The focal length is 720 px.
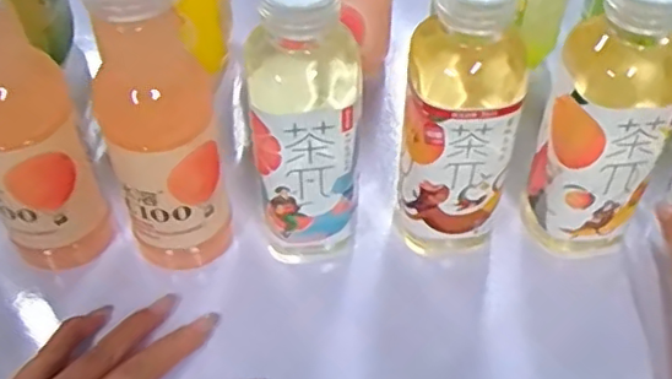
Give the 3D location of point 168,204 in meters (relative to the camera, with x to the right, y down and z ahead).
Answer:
(-0.096, 0.008, 0.412)

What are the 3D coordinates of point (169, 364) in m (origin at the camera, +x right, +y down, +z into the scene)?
(-0.092, 0.098, 0.400)

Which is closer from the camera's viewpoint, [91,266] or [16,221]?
[16,221]

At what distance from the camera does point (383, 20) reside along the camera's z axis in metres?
0.56

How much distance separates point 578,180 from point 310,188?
15.8cm

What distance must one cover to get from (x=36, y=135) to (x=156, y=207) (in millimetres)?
75

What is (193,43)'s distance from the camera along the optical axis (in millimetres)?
547

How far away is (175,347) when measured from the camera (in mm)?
402

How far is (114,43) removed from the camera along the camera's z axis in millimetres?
369

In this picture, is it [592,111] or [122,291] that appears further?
[122,291]

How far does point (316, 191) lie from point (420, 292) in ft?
0.38

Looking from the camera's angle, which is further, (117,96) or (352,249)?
(352,249)

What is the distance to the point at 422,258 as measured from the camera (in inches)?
18.86

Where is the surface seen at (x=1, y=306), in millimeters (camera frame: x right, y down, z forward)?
(-211, 74, 457)

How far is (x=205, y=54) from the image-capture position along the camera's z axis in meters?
0.56

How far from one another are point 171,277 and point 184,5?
19.7 cm

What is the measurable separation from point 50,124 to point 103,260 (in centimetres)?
11.9

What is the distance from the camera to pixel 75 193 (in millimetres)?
429

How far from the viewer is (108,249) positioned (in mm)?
474

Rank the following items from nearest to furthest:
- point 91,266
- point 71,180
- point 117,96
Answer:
point 117,96 < point 71,180 < point 91,266

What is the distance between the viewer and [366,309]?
19.14 inches

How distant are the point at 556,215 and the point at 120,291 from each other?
0.946ft

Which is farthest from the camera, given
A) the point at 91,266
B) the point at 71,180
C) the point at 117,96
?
the point at 91,266
